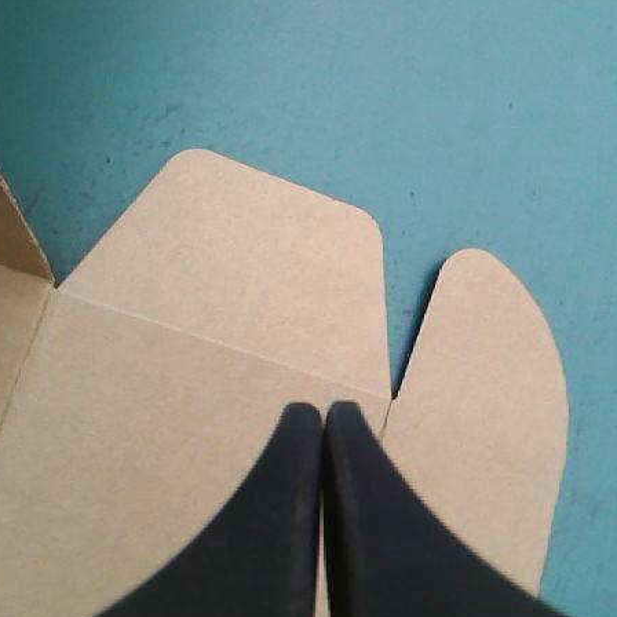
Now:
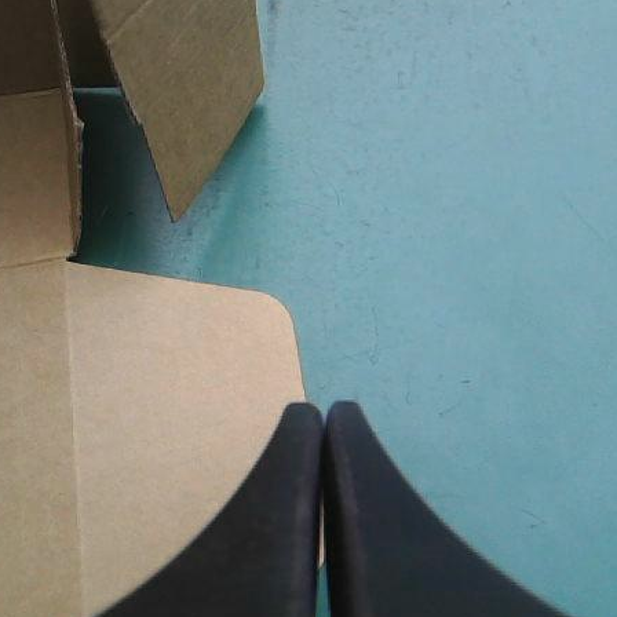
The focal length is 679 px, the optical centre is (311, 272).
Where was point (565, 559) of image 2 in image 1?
out of view
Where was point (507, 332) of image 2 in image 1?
out of view
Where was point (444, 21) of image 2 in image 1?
[578, 520]
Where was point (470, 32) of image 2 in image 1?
[599, 540]
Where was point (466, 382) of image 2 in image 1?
out of view
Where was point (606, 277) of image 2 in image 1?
out of view
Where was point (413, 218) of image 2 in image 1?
out of view
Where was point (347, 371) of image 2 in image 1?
out of view
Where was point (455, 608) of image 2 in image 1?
on the gripper
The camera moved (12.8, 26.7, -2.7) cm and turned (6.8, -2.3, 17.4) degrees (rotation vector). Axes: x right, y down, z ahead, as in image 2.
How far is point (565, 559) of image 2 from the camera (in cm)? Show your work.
Same point in image 1: out of view, so can't triangulate
Depth: about 28.6 cm
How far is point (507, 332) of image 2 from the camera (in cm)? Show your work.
Same point in image 1: out of view, so can't triangulate
Depth: about 31.9 cm
